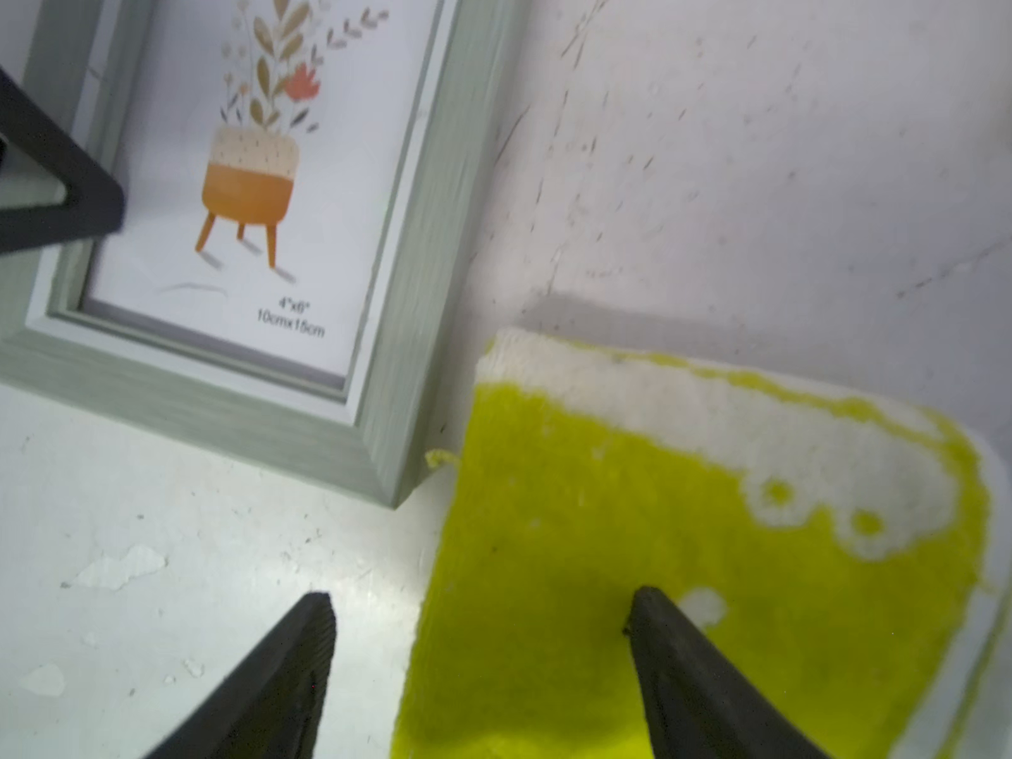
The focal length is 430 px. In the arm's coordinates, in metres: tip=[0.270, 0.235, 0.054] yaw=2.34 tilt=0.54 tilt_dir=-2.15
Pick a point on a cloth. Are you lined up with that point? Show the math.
Cloth: at (632, 526)
Going straight down, the gripper lands at: (482, 607)
Error right in the picture: about 0.035 m
Error up in the picture: about 0.018 m
Picture right, in the arm's axes = (cos(yaw), sin(yaw)) = (cos(2.34), sin(2.34)) = (-0.696, 0.718)
Picture up, in the arm's axes = (-sin(yaw), cos(yaw)) = (-0.718, -0.696)
Move = error right * picture right + error up * picture up = 0.035 * (-0.696, 0.718) + 0.018 * (-0.718, -0.696) = (-0.037, 0.013) m
New position = tip + move = (0.270, 0.235) + (-0.037, 0.013) = (0.233, 0.248) m
Distance to move = sqrt((-0.037)^2 + 0.013^2) = 0.039 m
Lined up (within 0.02 m)? 0.039 >= 0.02, so no
